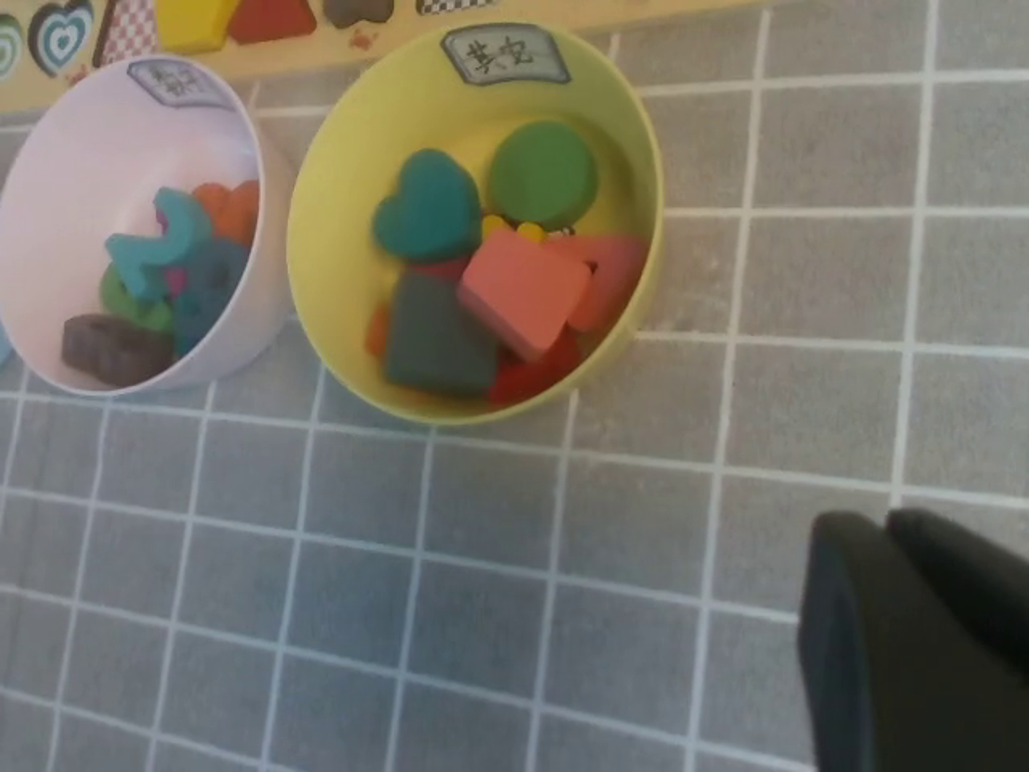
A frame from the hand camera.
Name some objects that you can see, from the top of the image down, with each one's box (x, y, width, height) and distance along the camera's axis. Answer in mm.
- yellow bowl: [288, 24, 376, 401], 312 mm
- green round block: [489, 121, 109, 111], 306 mm
- teal heart block: [373, 150, 109, 114], 307 mm
- orange heart block: [193, 180, 67, 69], 354 mm
- teal toy piece: [106, 188, 108, 114], 353 mm
- yellow block: [518, 222, 29, 21], 306 mm
- red block: [458, 228, 132, 132], 284 mm
- orange heart block: [547, 235, 103, 98], 293 mm
- teal toy piece: [172, 238, 77, 119], 341 mm
- red block: [407, 257, 64, 26], 311 mm
- green round block: [100, 265, 72, 68], 370 mm
- teal toy piece: [384, 272, 116, 125], 290 mm
- orange heart block: [487, 330, 95, 74], 294 mm

